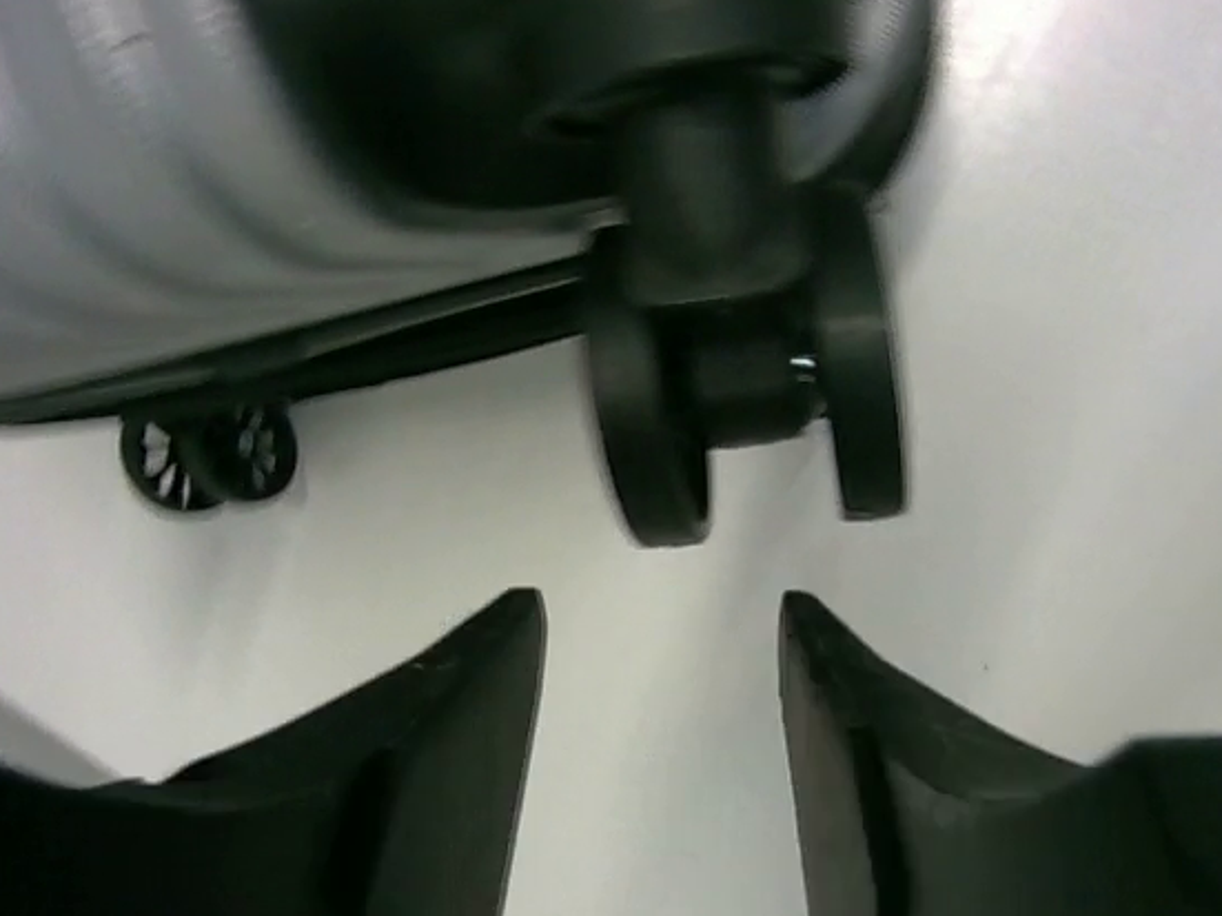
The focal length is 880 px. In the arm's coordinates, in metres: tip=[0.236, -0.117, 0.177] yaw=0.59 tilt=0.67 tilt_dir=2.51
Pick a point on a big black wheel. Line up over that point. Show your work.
Big black wheel: pixel (653, 444)
Going straight down, the gripper lands at: (796, 422)
Offset right in the picture ≈ 0.006 m (measured in the arm's xy plane; from this camera angle, the point appears left of the landing spot)
Offset up in the picture ≈ 0.029 m (measured in the arm's xy plane; from this camera angle, the point appears below the landing spot)
Picture right, in the arm's axes = (cos(yaw), sin(yaw)) = (cos(0.59), sin(0.59)) = (0.831, 0.556)
Picture up, in the arm's axes = (-sin(yaw), cos(yaw)) = (-0.556, 0.831)
Move = offset right · picture right + offset up · picture up = 0.006 · (0.831, 0.556) + 0.029 · (-0.556, 0.831) = (-0.011, 0.027) m
Goal = tip + move = (0.236, -0.117) + (-0.011, 0.027) = (0.225, -0.090) m
Length of the move = √((-0.011)² + 0.027²) = 0.029 m
Lined up before moving (within 0.02 m)? 0.029 ≥ 0.02, so no
